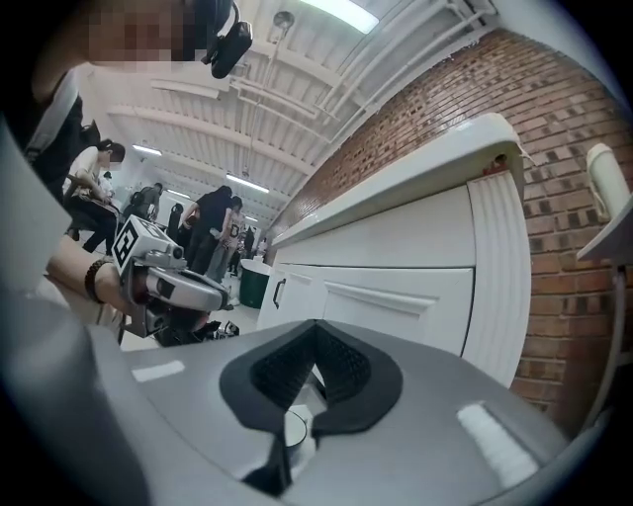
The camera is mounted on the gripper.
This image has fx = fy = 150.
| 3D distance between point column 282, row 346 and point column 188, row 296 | 15.3 cm |
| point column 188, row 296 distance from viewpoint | 14.2 cm |
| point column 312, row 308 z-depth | 36.1 cm |
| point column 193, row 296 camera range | 14.5 cm |
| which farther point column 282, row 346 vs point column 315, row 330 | point column 315, row 330 |
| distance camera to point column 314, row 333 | 9.6 cm |
